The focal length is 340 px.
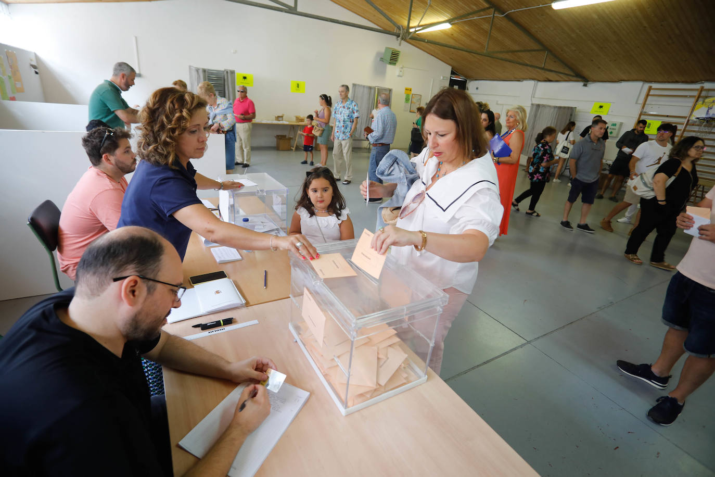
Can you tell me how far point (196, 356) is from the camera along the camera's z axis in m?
1.08

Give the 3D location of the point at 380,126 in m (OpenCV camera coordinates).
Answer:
(0.38, -1.82, 5.52)

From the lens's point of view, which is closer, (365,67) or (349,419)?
(349,419)

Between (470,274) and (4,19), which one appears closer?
(470,274)

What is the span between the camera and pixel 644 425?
1.94 metres

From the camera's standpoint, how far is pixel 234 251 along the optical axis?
6.57 feet

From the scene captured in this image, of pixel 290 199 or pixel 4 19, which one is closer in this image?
pixel 290 199

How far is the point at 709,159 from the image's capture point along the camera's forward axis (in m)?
7.34

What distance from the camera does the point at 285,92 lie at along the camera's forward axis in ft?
29.4

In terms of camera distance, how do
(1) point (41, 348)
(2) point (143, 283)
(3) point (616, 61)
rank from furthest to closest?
1. (3) point (616, 61)
2. (2) point (143, 283)
3. (1) point (41, 348)

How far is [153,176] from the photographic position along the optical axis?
1.27m

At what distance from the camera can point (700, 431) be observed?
193 centimetres

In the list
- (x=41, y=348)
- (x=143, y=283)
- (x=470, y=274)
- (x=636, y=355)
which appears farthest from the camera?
(x=636, y=355)

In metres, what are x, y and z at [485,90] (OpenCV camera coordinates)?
(4.42, -5.12, 11.77)

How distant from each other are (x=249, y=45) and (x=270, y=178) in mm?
7174

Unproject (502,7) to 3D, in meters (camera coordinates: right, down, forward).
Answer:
(3.09, -4.90, 7.23)

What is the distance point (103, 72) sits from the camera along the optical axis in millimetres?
6953

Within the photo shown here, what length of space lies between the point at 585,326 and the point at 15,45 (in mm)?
9755

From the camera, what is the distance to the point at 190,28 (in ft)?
24.5

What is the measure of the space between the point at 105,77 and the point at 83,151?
6.04 m

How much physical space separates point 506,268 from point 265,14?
8108mm

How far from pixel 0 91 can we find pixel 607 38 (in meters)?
9.96

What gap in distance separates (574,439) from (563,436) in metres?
0.05
